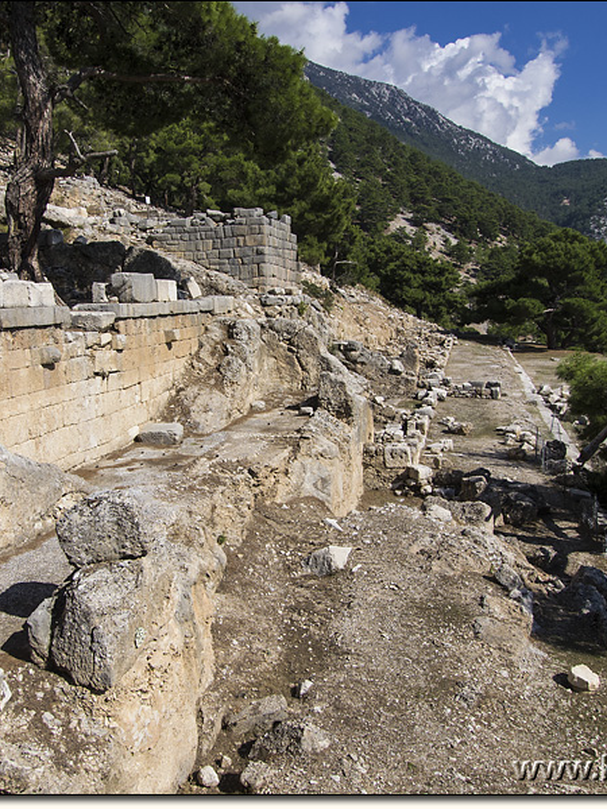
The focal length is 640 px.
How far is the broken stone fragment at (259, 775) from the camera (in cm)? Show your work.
Endpoints: (267, 763), (246, 791)
Physical size ≈ 20.7 cm
Size in pixels = √((267 - 246)² + (791 - 763)²) = 35 px
Depth = focal length · physical size / size in pixels = 640 · 20.7 / 35 = 378.5 cm
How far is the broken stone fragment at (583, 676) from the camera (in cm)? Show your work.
Endpoints: (567, 678), (599, 678)
Physical size ≈ 26.1 cm
Size in pixels = 599 - 567 = 32 px
Depth = focal length · physical size / size in pixels = 640 · 26.1 / 32 = 522.0 cm
